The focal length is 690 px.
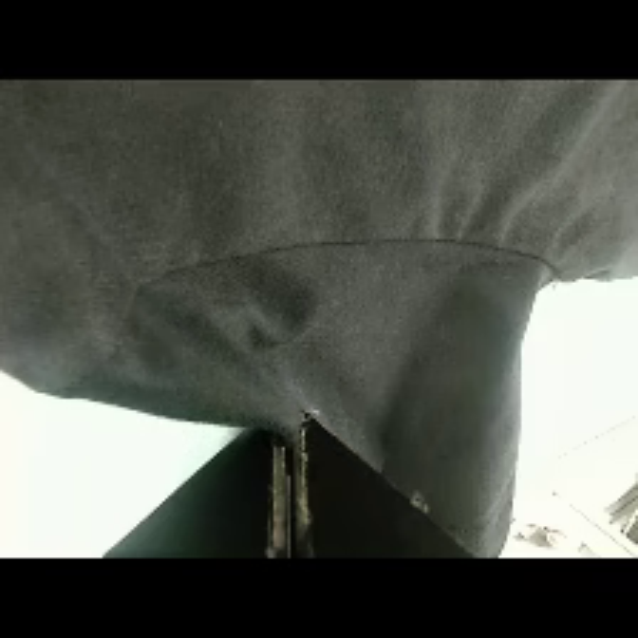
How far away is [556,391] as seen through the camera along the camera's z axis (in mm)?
334

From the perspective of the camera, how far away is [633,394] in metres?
0.414
